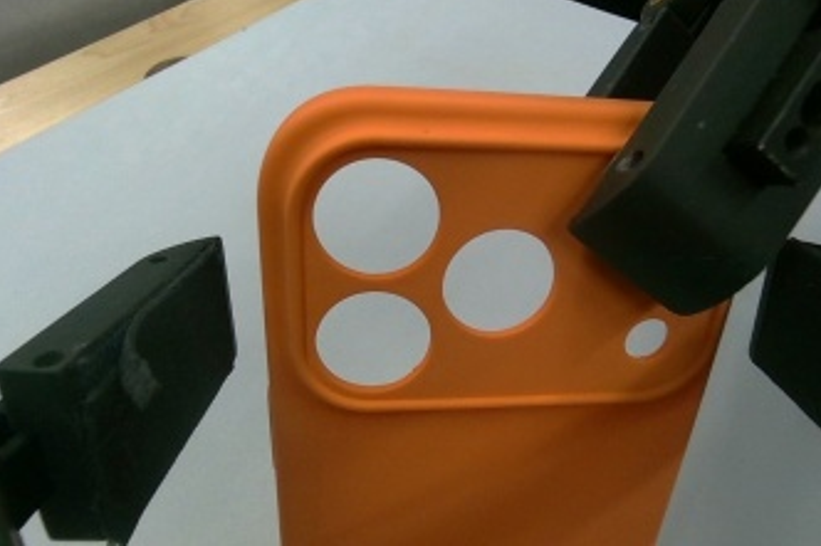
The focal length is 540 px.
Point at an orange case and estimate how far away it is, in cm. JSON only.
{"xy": [518, 448], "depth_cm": 9.1}
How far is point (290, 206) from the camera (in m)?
0.07
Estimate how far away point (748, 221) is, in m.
0.07
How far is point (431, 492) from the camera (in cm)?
9.2
